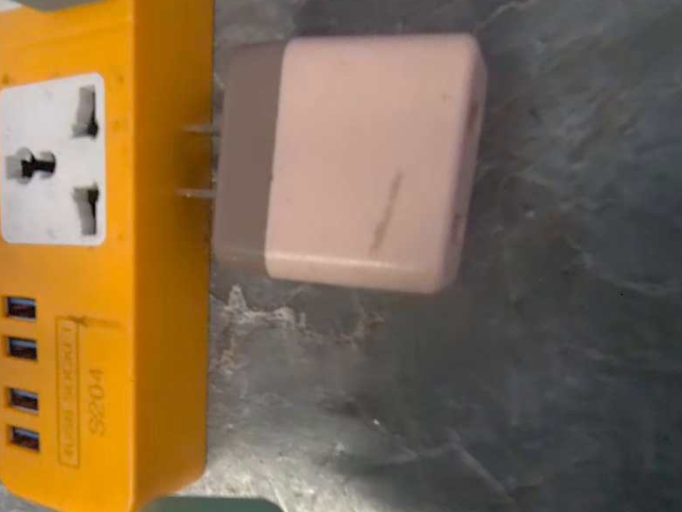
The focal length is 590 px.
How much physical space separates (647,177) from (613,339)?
27 millimetres

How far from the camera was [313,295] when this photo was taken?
0.458ft

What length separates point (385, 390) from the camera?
0.441 feet

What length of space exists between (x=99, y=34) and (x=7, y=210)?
0.147 feet

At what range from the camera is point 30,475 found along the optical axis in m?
0.13

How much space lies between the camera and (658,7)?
0.394 ft

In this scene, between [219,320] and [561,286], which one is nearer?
[561,286]

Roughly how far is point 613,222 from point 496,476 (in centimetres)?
5.0

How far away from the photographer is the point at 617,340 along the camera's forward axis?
0.12 m

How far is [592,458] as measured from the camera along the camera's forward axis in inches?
4.81

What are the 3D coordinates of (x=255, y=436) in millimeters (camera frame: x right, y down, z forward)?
(-22, 43, 145)

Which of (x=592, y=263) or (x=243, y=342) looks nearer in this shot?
(x=592, y=263)

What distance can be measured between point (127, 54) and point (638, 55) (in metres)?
0.09

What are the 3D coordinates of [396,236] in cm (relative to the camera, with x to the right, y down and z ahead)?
(0.8, -0.3, 10.7)

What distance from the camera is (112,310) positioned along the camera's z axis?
0.12 m

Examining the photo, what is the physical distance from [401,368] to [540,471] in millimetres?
32

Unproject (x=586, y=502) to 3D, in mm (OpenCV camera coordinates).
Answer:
(45, 45, 123)

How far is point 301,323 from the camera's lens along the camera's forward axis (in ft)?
0.46

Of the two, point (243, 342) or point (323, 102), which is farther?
point (243, 342)

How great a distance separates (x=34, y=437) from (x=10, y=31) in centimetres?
9.2

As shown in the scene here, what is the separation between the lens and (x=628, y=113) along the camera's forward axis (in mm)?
121
